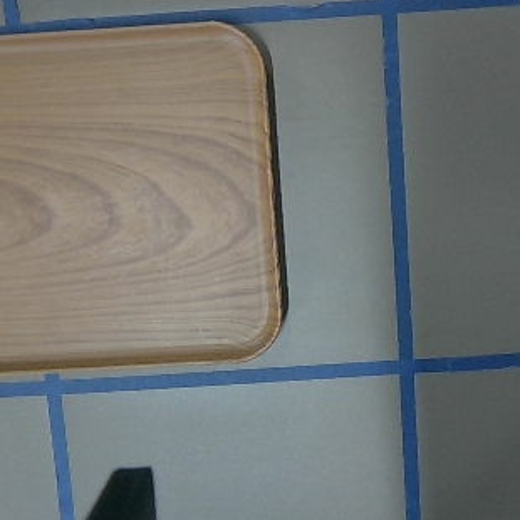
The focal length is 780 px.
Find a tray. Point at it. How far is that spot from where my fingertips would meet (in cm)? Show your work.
Where the fingertips would meet: at (386, 484), depth ~ 16.0 cm
Tray: at (51, 198), depth ~ 51.1 cm
Forward = object depth - fingertip depth = 51.1 - 16.0 = 35.1 cm
Right of the fingertips ~ -19.5 cm
Down from the fingertips ~ -6.0 cm
Straight-line distance = sqrt(forward**2 + right**2 + down**2) = sqrt(35.1**2 + (-19.5)**2 + (-6.0)**2) = 40.6 cm
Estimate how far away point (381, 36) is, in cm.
49.6
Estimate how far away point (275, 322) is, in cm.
51.9
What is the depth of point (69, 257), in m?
0.516
